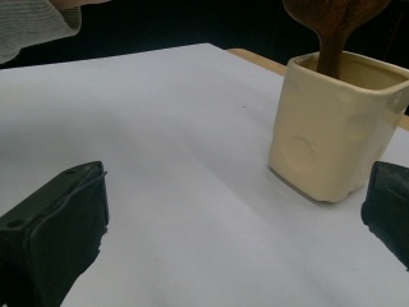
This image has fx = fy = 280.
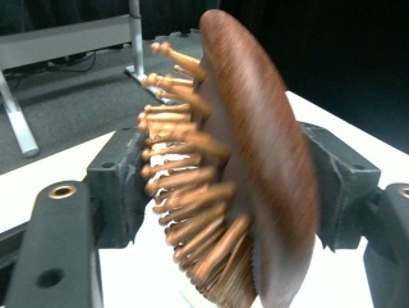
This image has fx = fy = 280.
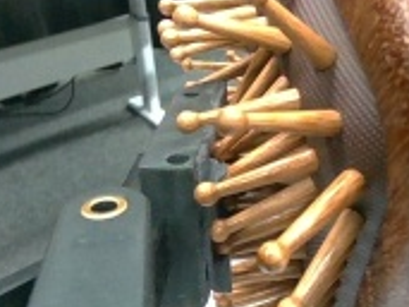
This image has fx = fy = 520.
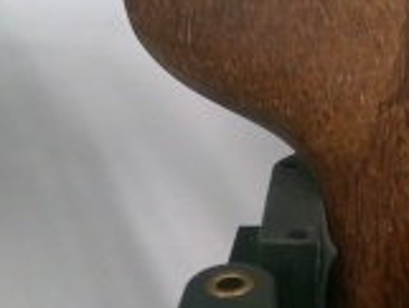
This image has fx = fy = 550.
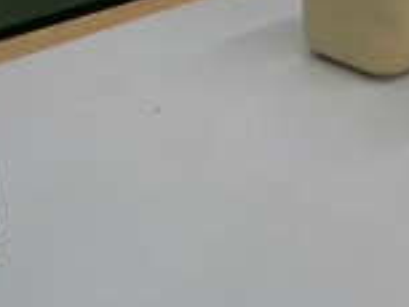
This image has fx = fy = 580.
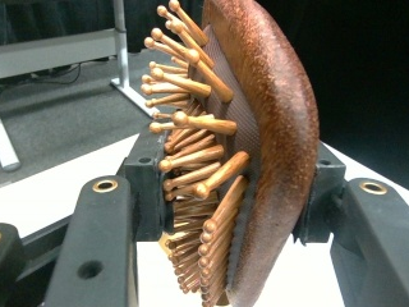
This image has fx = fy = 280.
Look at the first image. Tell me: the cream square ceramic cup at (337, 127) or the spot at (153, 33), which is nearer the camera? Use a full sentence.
Between the cream square ceramic cup at (337, 127) and the spot at (153, 33), the one more in the foreground is the cream square ceramic cup at (337, 127).
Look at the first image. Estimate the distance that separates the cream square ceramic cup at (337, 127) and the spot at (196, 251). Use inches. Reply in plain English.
Straight-line distance, the cream square ceramic cup at (337, 127) to the spot at (196, 251): 5.4 inches.
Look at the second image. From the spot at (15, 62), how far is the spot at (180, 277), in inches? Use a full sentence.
The spot at (180, 277) lies at a distance from the spot at (15, 62) of about 60.8 inches.
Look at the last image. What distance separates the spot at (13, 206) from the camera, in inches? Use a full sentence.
Seen from the camera, the spot at (13, 206) lies at a depth of 13.4 inches.
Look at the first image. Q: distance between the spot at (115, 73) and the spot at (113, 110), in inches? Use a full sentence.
The estimated distance from the spot at (113, 110) to the spot at (115, 73) is 5.3 inches.
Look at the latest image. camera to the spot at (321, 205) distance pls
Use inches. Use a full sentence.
The z-distance from the camera to the spot at (321, 205) is 3.4 inches.
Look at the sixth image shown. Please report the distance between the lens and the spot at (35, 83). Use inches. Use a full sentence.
The spot at (35, 83) appears at a camera distance of 71.7 inches.
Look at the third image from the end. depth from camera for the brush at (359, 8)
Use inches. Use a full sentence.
The photo places the brush at (359, 8) at a depth of 3.2 inches.
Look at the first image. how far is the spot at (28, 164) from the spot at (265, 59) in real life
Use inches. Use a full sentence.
The spot at (28, 164) lies at a distance from the spot at (265, 59) of about 20.5 inches.
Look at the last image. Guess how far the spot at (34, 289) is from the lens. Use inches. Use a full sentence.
The range from the camera to the spot at (34, 289) is 2.5 inches.
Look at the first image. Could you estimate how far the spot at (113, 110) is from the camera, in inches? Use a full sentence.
The range from the camera to the spot at (113, 110) is 14.5 inches.
